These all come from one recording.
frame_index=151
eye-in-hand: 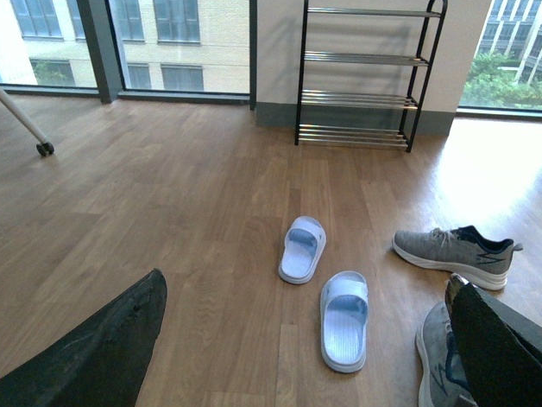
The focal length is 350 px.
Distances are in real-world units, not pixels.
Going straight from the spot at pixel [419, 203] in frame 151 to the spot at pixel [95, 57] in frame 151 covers 1.94 meters.
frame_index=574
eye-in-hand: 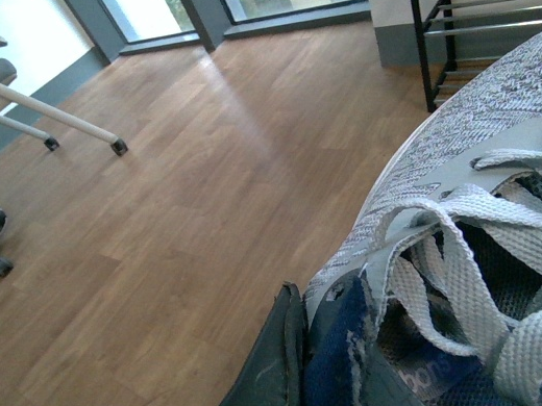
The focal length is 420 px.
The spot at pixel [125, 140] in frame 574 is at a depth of 1.52 meters.
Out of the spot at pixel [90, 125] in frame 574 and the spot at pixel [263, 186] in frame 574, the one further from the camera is the spot at pixel [90, 125] in frame 574.
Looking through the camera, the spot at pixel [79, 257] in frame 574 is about 1.08 meters away.
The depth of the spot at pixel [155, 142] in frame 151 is 1.55 meters.
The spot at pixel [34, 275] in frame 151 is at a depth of 0.80 meters.
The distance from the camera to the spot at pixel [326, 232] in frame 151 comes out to 0.97 meters.
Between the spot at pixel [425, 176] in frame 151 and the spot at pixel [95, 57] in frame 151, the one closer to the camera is the spot at pixel [425, 176] in frame 151.
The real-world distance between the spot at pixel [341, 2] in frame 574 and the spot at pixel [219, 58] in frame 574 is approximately 0.55 meters.
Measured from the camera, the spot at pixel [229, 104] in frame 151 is 2.13 meters away.
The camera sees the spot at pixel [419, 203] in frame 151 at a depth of 1.11 meters.
